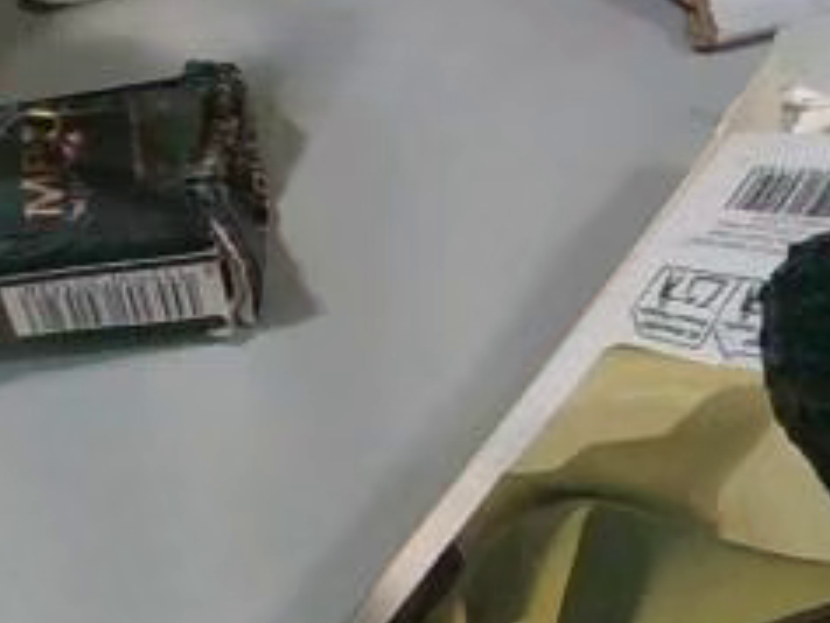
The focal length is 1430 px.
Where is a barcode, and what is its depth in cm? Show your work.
Pixel: (183, 288)
Opposite edges: (6, 310), (222, 290)
Size in pixels = √((222 − 6)² + (310 − 290)²) = 217 px
Real size ≈ 3.0 cm
Depth = focal length × real size / size in pixels = 1430 × 3.0 / 217 = 19.8 cm
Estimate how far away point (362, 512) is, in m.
0.176
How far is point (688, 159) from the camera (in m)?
0.197
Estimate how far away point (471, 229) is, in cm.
20.1
